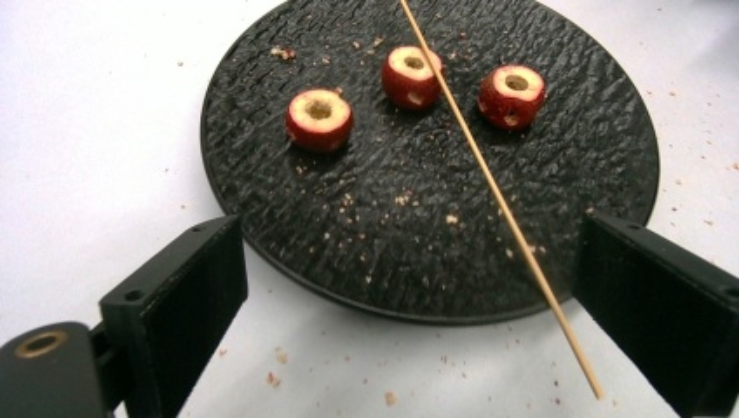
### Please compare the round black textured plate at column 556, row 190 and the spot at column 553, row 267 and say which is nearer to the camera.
It's the spot at column 553, row 267.

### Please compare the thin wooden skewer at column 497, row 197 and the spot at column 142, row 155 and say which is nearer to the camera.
It's the thin wooden skewer at column 497, row 197.

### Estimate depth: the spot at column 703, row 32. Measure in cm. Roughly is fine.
It's roughly 25 cm from the lens.

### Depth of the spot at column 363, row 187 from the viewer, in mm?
Depth: 168 mm.

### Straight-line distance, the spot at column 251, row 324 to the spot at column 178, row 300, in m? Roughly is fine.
I'd say 0.09 m.

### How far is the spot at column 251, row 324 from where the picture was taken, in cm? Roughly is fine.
15 cm from the camera.

